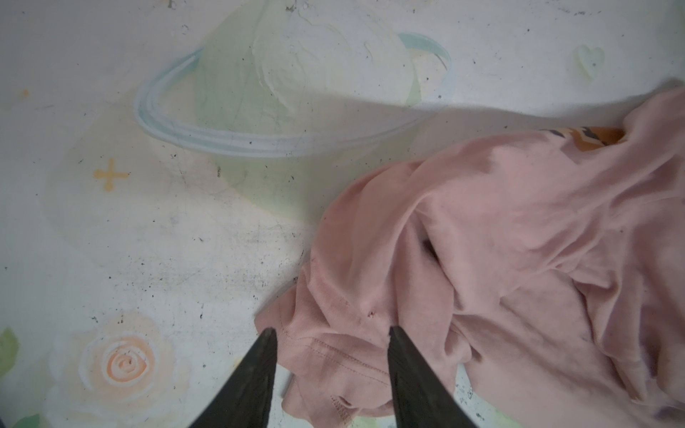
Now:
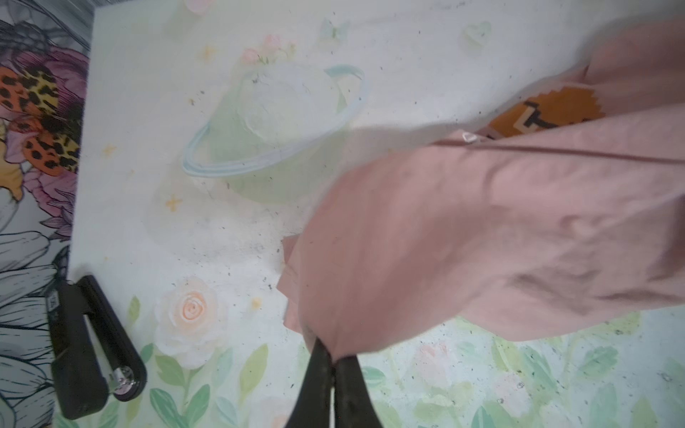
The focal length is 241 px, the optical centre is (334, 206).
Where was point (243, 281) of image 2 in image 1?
[223, 330]
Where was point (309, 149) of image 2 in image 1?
[358, 150]
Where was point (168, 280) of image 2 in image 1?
[85, 310]
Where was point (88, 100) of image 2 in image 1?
out of view
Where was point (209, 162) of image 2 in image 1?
[189, 122]
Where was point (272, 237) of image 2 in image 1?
[281, 271]
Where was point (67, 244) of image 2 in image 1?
out of view
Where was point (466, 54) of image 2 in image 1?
[573, 82]
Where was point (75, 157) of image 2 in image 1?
out of view
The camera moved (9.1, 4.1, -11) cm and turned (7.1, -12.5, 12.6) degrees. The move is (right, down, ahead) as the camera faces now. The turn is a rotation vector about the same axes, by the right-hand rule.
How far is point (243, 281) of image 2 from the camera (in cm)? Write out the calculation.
Same point in image 1: (223, 330)
Lens distortion: small, but non-square pixels can throw off triangulation
Depth by eye ≈ 29.7 cm
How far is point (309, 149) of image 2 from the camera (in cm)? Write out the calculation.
Same point in image 1: (358, 150)
Lens distortion: small
Without the rotation = (358, 150) rotated by (-7.1, 12.5, -12.6) degrees = (402, 169)
Parallax in x = 402 − 309 = 93 px
Pixels from centre = 402 − 334 = 68 px
Depth = (focal length × move right − pixels from centre × move ahead) / parallax = (241 × 9.1 − 68 × (-11)) / 93 = (2193.1 − (-748)) / 93 = 2941.1 / 93 = 31.6 cm
